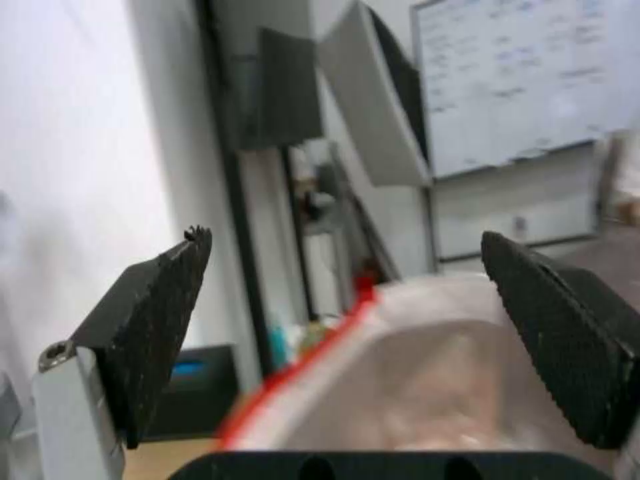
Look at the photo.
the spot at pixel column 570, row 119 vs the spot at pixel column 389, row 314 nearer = The spot at pixel column 389, row 314
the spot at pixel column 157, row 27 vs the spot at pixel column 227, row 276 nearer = The spot at pixel column 157, row 27
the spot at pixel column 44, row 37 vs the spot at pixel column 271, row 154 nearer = The spot at pixel column 44, row 37
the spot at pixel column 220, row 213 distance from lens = 88.5 cm
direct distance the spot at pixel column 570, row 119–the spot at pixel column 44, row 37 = 291.1 cm
